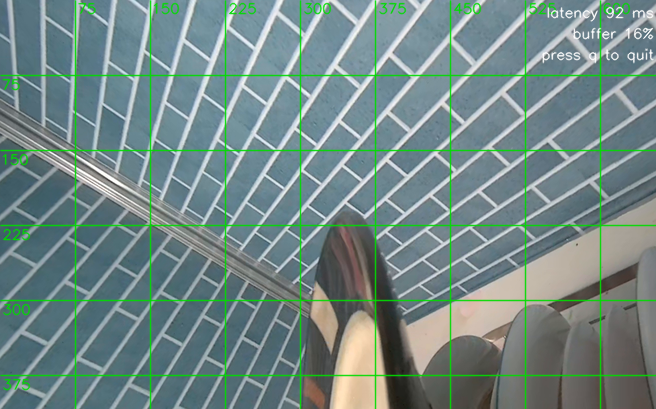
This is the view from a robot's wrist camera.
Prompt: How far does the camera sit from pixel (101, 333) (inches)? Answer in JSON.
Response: {"estimate_in": 32.3}

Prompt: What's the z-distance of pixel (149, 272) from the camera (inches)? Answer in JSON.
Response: {"estimate_in": 35.5}

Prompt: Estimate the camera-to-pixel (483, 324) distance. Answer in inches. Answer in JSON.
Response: {"estimate_in": 25.5}

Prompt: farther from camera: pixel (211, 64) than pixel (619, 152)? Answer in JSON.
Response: {"estimate": true}

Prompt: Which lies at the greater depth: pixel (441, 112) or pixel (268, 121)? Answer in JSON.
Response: {"estimate": "pixel (268, 121)"}

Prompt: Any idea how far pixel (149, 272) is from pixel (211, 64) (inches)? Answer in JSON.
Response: {"estimate_in": 16.3}

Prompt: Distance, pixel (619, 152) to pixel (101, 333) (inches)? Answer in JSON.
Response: {"estimate_in": 32.8}

